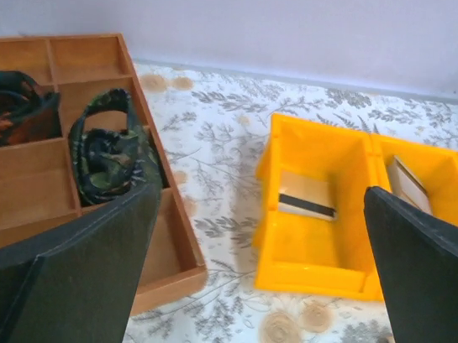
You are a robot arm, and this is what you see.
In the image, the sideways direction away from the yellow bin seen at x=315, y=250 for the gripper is left.
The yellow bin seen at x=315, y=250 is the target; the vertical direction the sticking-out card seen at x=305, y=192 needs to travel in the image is down.
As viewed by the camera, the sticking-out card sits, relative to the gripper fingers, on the right.
